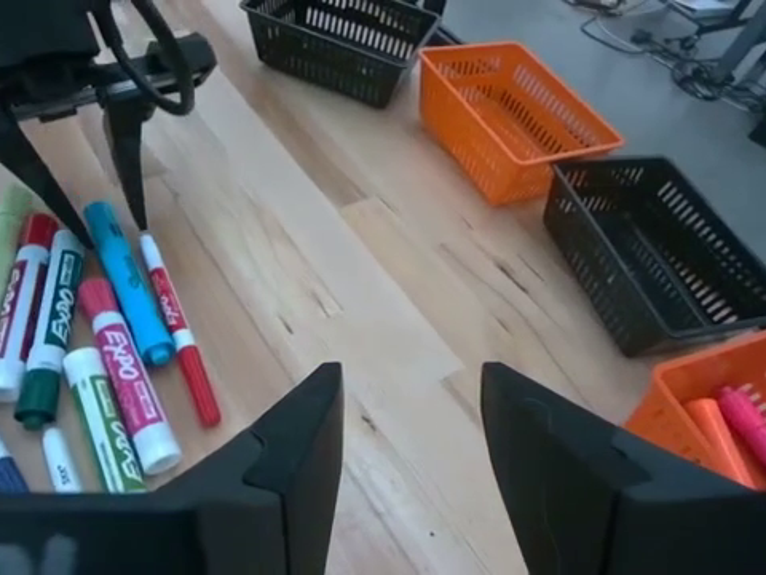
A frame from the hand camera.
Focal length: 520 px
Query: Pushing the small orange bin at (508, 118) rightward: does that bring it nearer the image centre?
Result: No
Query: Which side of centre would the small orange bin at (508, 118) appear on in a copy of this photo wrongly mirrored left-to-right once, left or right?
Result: Left
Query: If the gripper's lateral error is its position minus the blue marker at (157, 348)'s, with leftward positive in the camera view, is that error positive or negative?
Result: Negative
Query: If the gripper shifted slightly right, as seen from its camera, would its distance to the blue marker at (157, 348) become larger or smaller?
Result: Larger
